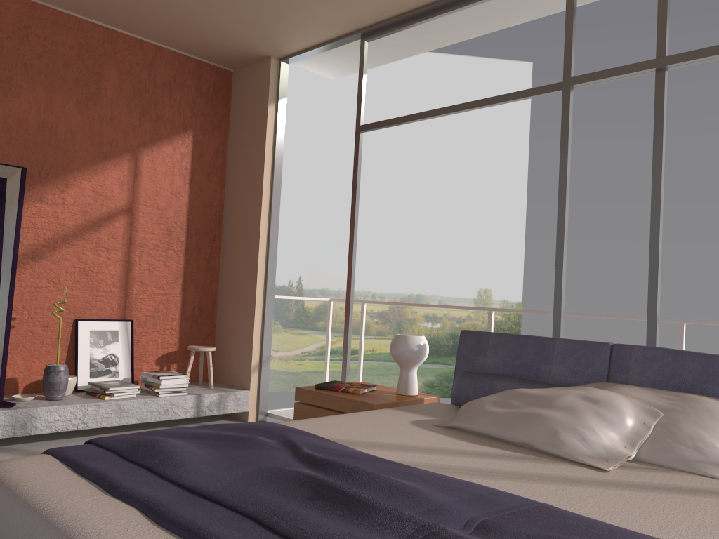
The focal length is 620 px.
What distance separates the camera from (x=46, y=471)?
1.74 m

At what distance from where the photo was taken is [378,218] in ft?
74.2

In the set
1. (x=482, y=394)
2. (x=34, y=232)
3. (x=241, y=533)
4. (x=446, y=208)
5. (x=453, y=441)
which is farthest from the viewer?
(x=446, y=208)

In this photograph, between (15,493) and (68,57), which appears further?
(68,57)

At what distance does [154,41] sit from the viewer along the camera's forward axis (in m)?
5.24

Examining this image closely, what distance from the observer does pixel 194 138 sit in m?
5.53

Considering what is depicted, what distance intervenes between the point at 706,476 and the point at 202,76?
4.96 meters

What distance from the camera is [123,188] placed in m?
5.06

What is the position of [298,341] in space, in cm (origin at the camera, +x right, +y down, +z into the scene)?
(-218, 256, 2212)

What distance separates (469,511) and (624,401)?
117 centimetres

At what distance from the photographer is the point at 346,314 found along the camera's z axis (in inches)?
186

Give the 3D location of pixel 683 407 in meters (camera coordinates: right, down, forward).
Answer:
(1.22, 0.52, 2.35)

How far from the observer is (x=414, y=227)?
22.7 meters

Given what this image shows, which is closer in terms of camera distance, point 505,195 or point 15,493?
point 15,493

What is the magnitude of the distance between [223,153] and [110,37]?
4.32ft

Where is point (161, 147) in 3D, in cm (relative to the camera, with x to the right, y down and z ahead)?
(-169, -104, 529)

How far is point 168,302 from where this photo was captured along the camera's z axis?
17.6 ft

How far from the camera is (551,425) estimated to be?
7.59ft

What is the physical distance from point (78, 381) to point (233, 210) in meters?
1.93

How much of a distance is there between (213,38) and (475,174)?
18.8 meters

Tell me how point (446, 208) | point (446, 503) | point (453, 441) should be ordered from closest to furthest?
point (446, 503), point (453, 441), point (446, 208)

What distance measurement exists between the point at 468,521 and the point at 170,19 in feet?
14.8
